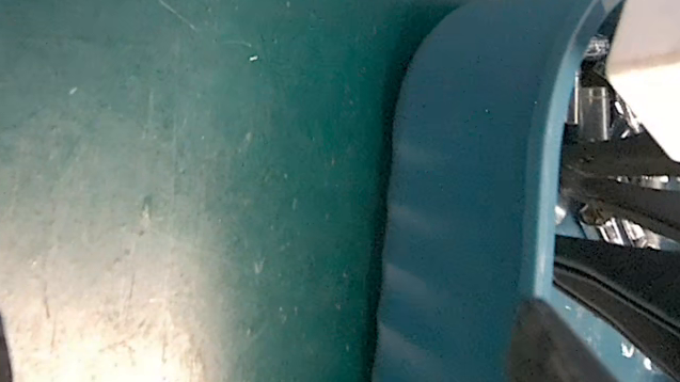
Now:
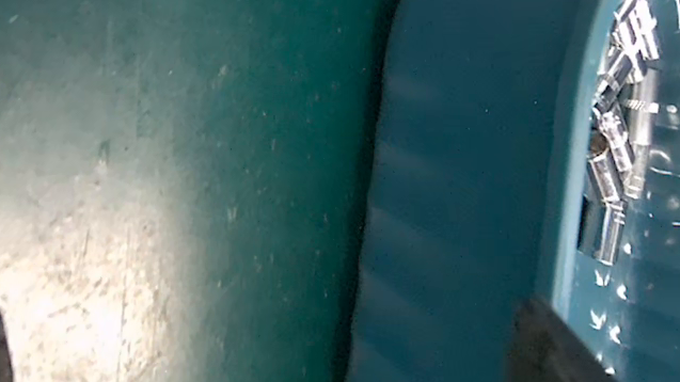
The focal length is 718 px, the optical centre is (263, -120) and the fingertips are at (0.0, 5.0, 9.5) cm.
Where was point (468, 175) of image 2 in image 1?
[463, 225]
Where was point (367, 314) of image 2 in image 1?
[385, 365]
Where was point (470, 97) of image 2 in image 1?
[462, 156]
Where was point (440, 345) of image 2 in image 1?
out of view
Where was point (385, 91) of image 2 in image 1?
[395, 157]
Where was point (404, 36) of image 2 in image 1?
[408, 108]
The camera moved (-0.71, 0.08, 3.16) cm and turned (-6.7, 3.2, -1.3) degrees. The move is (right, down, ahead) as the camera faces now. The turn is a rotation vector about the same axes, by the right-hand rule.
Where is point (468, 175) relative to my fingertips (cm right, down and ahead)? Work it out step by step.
Match in image 1: (463, 225)
Lens distortion: small
Corrected for the turn = (463, 225) rotated by (6.7, -3.2, 1.3) degrees = (406, 127)
Parallax in x = 406 - 468 = -62 px
Pixels from centre = 406 - 263 = 143 px
Depth = (focal length · move right - pixels from centre · move ahead) / parallax = (718 · (-0.71) - 143 · 3.16) / (-62) = (-509.78 - 451.88) / (-62) = -961.66 / (-62) = 15.5 cm
Right of the camera ≈ 4.4 cm
Down from the camera ≈ 6.0 cm
From the fingertips = (right, down, depth) - fingertips = (4.4, 6.0, 15.5) - (0.0, 5.0, 9.5) = (4.4, 1.0, 6.0) cm
Between the fingers? no
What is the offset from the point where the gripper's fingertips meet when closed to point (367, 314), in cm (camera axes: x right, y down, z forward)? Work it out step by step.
Match in image 1: (385, 365)
Lens distortion: small
Corrected for the turn = (385, 365) rotated by (6.7, -3.2, 1.3) degrees = (328, 250)
Parallax in y = 250 - 314 = -64 px
Pixels from centre = 250 - (-120) = 370 px
Depth = (focal length · move down - pixels from centre · move ahead) / parallax = (718 · 0.08 - 370 · 3.16) / (-64) = (57.44 - 1169.2) / (-64) = -1111.76 / (-64) = 17.4 cm
Right of the camera ≈ 2.5 cm
Down from the camera ≈ 9.9 cm
From the fingertips = (right, down, depth) - fingertips = (2.5, 9.9, 17.4) - (0.0, 5.0, 9.5) = (2.5, 4.9, 7.9) cm
Between the fingers? no
